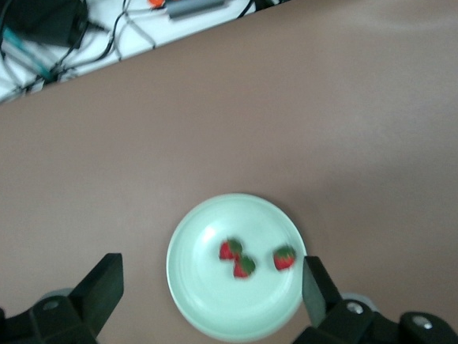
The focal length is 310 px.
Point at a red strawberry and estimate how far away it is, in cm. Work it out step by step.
Position in the image: (283, 256)
Opposite edges: (281, 246), (287, 268)
Size in the image = sqrt((287 - 281)^2 + (268 - 246)^2) = 23 px
Real size: about 3.1 cm
Depth = focal length * real size / size in the image = 310 * 3.1 / 23 = 41.8 cm
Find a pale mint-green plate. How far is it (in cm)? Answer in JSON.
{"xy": [229, 308], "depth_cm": 44.0}
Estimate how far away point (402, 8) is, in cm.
50.2
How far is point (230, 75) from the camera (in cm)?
48.8
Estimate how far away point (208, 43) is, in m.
0.49
